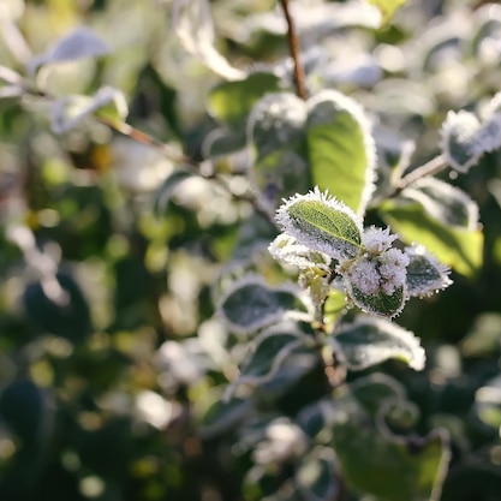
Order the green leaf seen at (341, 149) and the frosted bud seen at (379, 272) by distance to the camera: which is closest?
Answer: frosted bud
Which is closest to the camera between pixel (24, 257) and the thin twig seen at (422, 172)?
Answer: thin twig seen at (422, 172)
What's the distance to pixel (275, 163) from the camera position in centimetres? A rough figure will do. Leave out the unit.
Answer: 34
